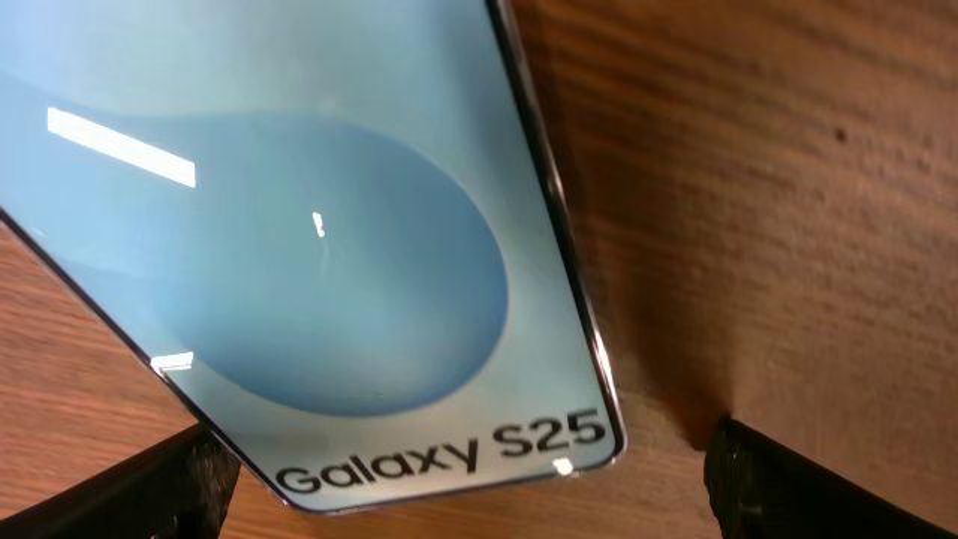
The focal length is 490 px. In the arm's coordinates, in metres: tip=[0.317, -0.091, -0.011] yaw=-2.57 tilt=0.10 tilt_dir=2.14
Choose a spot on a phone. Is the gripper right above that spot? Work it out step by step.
Phone: at (280, 192)
Going straight down, the gripper lands at: (475, 442)
Gap right in the picture ≈ -0.026 m
Gap up in the picture ≈ 0.054 m
Picture right, in the arm's axes = (cos(yaw), sin(yaw)) = (cos(-2.57), sin(-2.57)) = (-0.841, -0.541)
Picture up, in the arm's axes = (-sin(yaw), cos(yaw)) = (0.541, -0.841)
Move = gap right * picture right + gap up * picture up = -0.026 * (-0.841, -0.541) + 0.054 * (0.541, -0.841) = (0.051, -0.031) m
Goal = tip + move = (0.317, -0.091) + (0.051, -0.031) = (0.368, -0.122) m
Distance to move = sqrt(0.051^2 + (-0.031)^2) = 0.060 m
Lined up (within 0.02 m)? 0.060 >= 0.02, so no
